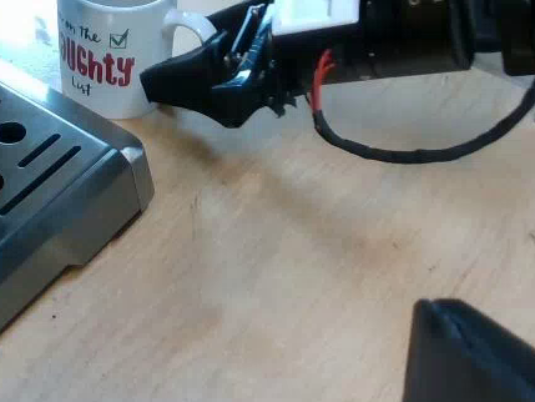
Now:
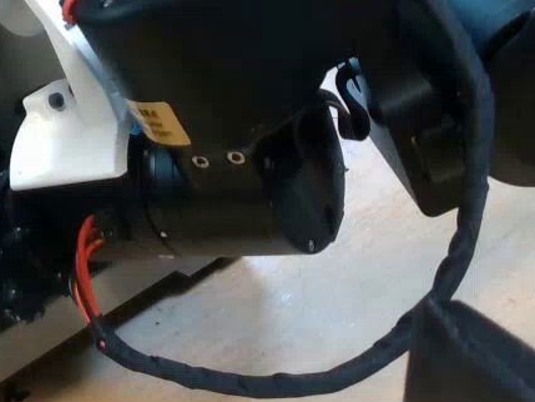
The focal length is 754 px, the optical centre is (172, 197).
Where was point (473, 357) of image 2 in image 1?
on the gripper
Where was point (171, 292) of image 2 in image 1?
[65, 277]
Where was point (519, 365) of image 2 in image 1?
on the gripper
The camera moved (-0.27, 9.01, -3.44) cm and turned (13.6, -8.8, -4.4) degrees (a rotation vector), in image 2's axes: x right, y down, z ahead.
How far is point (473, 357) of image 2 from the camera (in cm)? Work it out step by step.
Same point in image 1: it moves with the camera, so can't triangulate
Depth by eye ~ 9.6 cm
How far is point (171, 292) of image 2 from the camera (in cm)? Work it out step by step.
Same point in image 1: (65, 277)
Lens distortion: small
Corrected for the turn = (65, 277) rotated by (-13.6, 8.8, 4.4) degrees = (166, 460)
Parallax in y = 460 - 292 = 168 px
Pixels from centre = 460 - 197 = 263 px
Depth = (focal length * move down - pixels from centre * move ahead) / parallax = (754 * 9.01 - 263 * (-3.44)) / 168 = (6793.54 - (-904.72)) / 168 = 7698.26 / 168 = 45.8 cm
